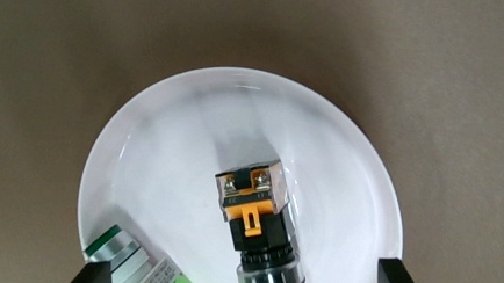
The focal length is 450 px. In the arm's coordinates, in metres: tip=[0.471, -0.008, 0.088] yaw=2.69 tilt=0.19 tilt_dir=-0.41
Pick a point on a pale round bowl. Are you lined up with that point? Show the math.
Pale round bowl: at (191, 138)
Spot straight below the gripper: (275, 206)
Error right in the picture ≈ -0.054 m
Error up in the picture ≈ 0.027 m
Picture right, in the arm's axes = (cos(yaw), sin(yaw)) = (cos(2.69), sin(2.69)) = (-0.900, 0.436)
Picture up, in the arm's axes = (-sin(yaw), cos(yaw)) = (-0.436, -0.900)
Move = error right × picture right + error up × picture up = -0.054 × (-0.900, 0.436) + 0.027 × (-0.436, -0.900) = (0.037, -0.048) m
Goal = tip + move = (0.471, -0.008) + (0.037, -0.048) = (0.508, -0.056) m
Length of the move = √(0.037² + (-0.048)²) = 0.061 m
Lined up (within 0.02 m)? 0.061 ≥ 0.02, so no
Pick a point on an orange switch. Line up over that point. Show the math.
Orange switch: at (257, 224)
Spot straight below the gripper: (275, 206)
Error right in the picture ≈ -0.008 m
Error up in the picture ≈ -0.008 m
Picture right, in the arm's axes = (cos(yaw), sin(yaw)) = (cos(2.69), sin(2.69)) = (-0.900, 0.436)
Picture up, in the arm's axes = (-sin(yaw), cos(yaw)) = (-0.436, -0.900)
Move = error right × picture right + error up × picture up = -0.008 × (-0.900, 0.436) + (-0.008) × (-0.436, -0.900) = (0.011, 0.004) m
Goal = tip + move = (0.471, -0.008) + (0.011, 0.004) = (0.482, -0.004) m
Length of the move = √(0.011² + 0.004²) = 0.012 m
Lined up before the move (within 0.02 m)? 0.012 < 0.02, so yes
